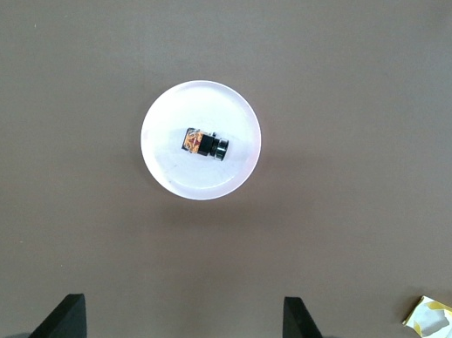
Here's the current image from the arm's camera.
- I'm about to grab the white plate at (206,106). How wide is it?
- 18.3 cm
